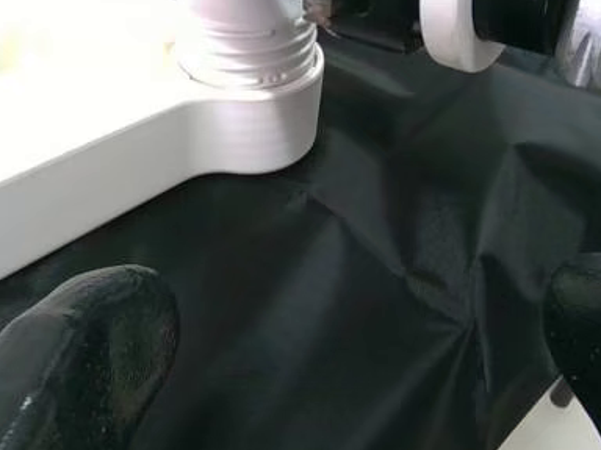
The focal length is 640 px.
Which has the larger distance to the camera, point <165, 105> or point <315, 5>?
point <165, 105>
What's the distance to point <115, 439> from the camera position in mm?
79 mm
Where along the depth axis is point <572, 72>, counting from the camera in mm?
128 mm
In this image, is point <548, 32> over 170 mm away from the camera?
no
